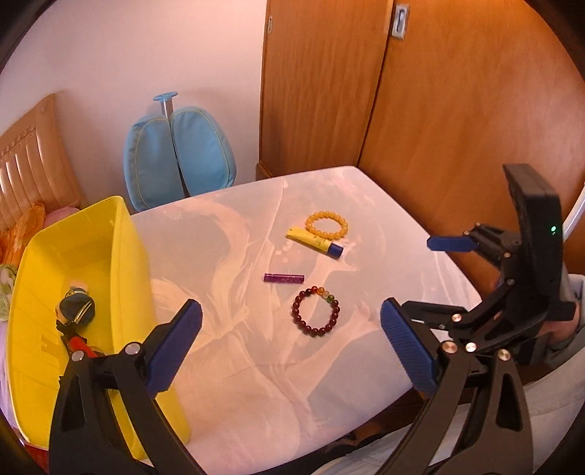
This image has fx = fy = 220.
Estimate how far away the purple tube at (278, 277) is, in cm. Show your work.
Physical size ≈ 6.0 cm
Edge pixels: (263, 277), (304, 279)
Size in pixels = √((304 - 263)² + (279 - 277)²) = 41 px
Depth = focal length · physical size / size in pixels = 220 · 6.0 / 41 = 32.2 cm
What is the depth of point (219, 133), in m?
0.74
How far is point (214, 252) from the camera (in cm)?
35.5
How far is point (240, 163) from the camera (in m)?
1.27
